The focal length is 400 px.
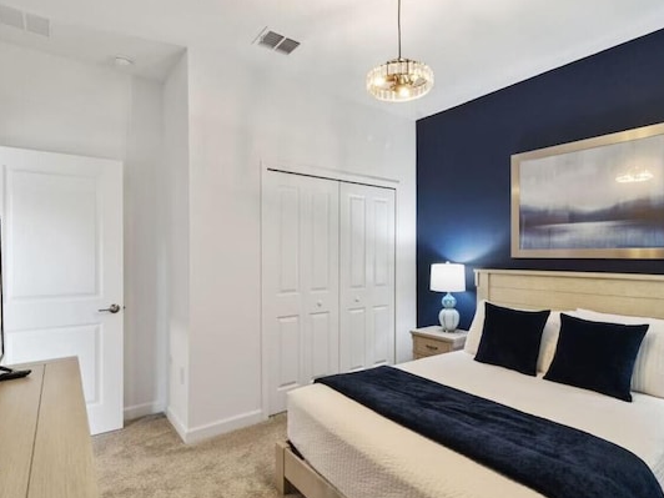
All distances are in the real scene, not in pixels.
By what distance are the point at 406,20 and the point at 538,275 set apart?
211 centimetres

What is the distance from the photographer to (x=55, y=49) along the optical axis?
3032 millimetres

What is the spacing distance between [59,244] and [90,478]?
2.45 metres

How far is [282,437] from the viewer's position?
2.94 metres

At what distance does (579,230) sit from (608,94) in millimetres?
993

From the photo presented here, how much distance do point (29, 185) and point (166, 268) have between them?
3.51ft

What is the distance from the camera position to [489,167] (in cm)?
359

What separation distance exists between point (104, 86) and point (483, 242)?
343cm

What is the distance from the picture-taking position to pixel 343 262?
150 inches

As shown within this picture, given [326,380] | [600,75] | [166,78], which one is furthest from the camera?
[166,78]

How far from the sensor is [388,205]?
13.6 feet

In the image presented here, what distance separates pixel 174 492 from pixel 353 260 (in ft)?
7.51

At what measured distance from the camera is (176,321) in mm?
3190

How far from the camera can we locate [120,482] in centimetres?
242

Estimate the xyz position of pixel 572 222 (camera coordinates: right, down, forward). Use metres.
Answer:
(1.84, -0.20, 2.97)

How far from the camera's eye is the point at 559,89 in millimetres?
3069

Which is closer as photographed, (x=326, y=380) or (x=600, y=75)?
(x=326, y=380)

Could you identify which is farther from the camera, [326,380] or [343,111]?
[343,111]

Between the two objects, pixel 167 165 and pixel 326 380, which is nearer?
pixel 326 380

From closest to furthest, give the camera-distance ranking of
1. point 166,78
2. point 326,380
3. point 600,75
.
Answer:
point 326,380, point 600,75, point 166,78

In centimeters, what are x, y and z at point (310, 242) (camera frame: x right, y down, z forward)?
(-19, -5, 357)

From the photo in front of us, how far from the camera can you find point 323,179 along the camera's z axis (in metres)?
3.66

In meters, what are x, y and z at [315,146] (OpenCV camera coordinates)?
(-0.14, -0.91, 3.60)
